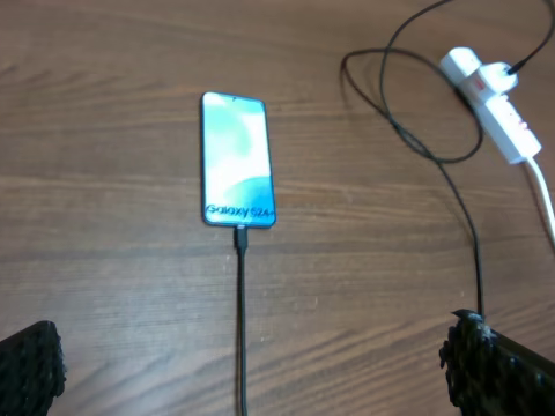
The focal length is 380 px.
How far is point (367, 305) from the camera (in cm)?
38.8
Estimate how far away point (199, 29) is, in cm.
46.7
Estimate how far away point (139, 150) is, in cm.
37.3
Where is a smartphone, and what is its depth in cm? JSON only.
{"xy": [237, 165], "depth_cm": 39.5}
